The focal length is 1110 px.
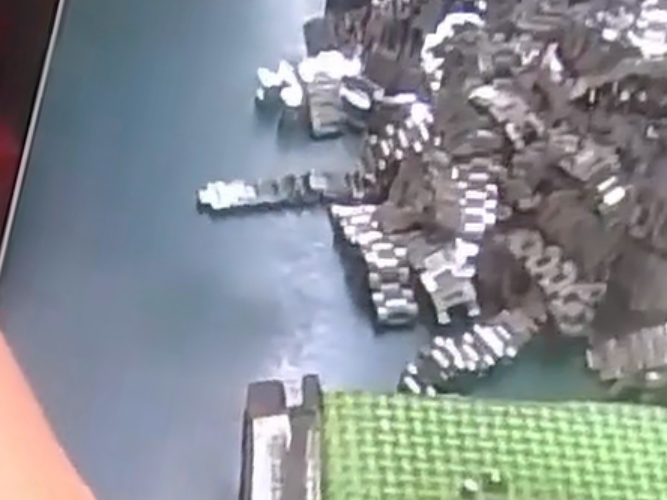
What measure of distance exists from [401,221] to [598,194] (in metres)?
0.06

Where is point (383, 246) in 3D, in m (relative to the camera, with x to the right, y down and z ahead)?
(0.015, -0.001, 0.346)

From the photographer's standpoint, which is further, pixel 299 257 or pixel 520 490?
pixel 299 257

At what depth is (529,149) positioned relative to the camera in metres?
0.36

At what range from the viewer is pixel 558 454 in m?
0.30

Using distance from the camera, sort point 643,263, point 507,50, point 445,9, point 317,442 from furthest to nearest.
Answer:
point 445,9 → point 507,50 → point 643,263 → point 317,442

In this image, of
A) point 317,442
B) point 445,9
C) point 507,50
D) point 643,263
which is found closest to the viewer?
point 317,442

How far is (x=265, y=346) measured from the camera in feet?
1.07

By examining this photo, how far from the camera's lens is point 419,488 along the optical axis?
0.951 feet

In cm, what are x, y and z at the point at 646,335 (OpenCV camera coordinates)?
(8.9, 2.5, 33.2)

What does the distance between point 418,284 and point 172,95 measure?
0.14 metres

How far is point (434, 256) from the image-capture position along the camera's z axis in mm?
341

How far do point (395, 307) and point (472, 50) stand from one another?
102 millimetres

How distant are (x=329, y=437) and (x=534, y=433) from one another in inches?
2.17

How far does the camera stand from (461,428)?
30.5cm

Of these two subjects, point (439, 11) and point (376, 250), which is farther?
point (439, 11)

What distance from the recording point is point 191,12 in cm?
45.2

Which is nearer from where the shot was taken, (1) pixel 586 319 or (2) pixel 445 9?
(1) pixel 586 319

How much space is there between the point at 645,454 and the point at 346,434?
3.11 inches

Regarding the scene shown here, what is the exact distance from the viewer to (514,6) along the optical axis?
42.1 centimetres

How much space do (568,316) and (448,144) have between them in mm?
69

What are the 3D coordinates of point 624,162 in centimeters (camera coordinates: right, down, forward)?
(8.9, -2.7, 35.8)

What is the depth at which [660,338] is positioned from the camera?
0.33m
